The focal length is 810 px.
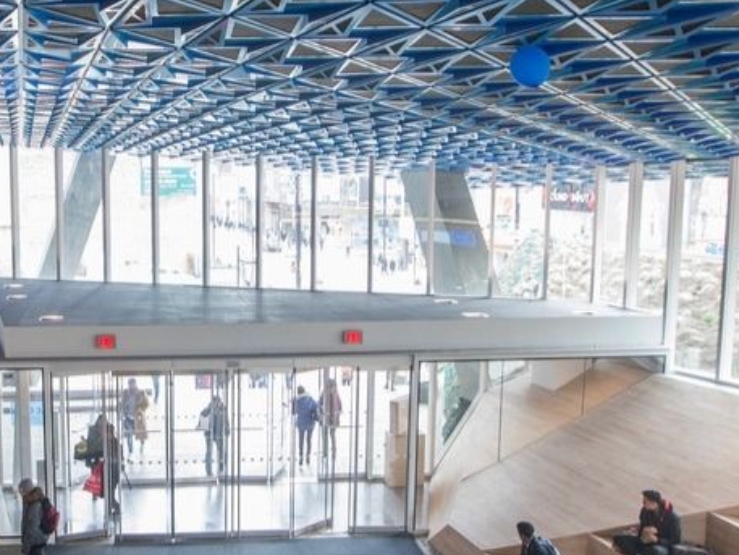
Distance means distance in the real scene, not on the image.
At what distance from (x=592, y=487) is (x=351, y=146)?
24.3 feet

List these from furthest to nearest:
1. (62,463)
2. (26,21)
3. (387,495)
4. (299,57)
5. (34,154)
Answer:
1. (34,154)
2. (387,495)
3. (62,463)
4. (299,57)
5. (26,21)

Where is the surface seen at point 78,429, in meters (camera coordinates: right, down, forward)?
(-4.65, 2.46, 12.37)

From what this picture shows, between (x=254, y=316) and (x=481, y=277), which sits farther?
(x=481, y=277)

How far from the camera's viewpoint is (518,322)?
1403 cm

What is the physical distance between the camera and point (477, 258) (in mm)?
19379

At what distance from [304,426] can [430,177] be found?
8216mm

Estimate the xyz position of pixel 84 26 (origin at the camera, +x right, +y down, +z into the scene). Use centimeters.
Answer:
(-232, -207, 631)

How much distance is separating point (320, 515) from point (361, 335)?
9.99 ft

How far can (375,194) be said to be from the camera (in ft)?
62.9

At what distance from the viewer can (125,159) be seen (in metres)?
18.8

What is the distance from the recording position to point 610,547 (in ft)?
37.3

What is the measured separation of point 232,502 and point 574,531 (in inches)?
192

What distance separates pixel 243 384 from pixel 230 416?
540 millimetres

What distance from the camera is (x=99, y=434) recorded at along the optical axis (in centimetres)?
1200

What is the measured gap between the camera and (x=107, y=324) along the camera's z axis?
11.4m

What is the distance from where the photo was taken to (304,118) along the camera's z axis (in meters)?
12.6

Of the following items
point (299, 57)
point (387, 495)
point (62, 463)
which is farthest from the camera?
point (387, 495)

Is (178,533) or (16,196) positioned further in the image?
(16,196)

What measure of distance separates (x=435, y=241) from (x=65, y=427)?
993 cm

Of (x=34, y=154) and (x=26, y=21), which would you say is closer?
(x=26, y=21)

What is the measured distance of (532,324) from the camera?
46.7ft

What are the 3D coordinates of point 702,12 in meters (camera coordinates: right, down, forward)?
(2.21, -1.85, 6.34)
